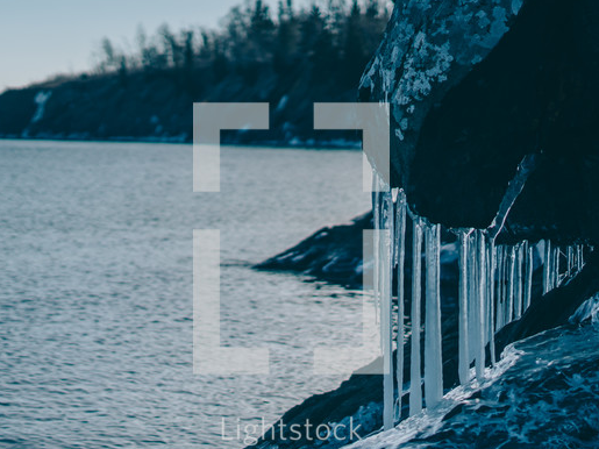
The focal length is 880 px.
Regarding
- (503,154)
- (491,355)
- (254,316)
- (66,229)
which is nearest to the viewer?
(503,154)

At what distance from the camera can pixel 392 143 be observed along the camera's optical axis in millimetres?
8553

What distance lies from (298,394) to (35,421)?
204 inches

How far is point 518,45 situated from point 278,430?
8.05 metres

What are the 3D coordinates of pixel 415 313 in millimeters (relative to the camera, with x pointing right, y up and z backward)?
(1387, -1063, -10458)

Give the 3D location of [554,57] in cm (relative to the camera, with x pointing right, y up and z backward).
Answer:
(222, 145, -773)

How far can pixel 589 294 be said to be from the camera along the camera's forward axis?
31.3 ft

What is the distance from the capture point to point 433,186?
8345mm

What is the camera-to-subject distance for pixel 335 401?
43.2ft

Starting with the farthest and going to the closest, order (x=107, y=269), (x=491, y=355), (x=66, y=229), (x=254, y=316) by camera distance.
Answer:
(x=66, y=229), (x=107, y=269), (x=254, y=316), (x=491, y=355)

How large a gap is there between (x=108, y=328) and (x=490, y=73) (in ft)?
61.6

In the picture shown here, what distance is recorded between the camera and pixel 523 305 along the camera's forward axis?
49.2ft

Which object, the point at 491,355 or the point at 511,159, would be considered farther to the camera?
the point at 491,355

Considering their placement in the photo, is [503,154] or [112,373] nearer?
[503,154]

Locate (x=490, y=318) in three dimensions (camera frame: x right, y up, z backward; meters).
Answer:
(2.17, -1.07, -9.97)

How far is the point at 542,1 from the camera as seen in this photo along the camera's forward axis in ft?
24.2

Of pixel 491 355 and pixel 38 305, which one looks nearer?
pixel 491 355

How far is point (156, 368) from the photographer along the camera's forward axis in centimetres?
2031

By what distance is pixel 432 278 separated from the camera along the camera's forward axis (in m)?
9.81

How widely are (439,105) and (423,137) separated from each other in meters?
0.38

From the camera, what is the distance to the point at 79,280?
32365 mm

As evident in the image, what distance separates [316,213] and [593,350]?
149ft

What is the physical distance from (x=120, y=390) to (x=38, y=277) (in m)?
15.9
